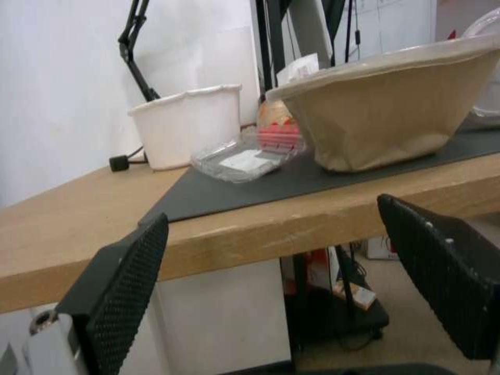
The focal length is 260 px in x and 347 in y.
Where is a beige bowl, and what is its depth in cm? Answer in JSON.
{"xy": [386, 109], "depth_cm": 19.4}
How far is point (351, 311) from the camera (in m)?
1.120
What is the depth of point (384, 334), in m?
1.095
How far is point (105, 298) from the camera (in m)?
0.078
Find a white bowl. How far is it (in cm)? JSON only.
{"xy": [187, 127], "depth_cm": 43.8}
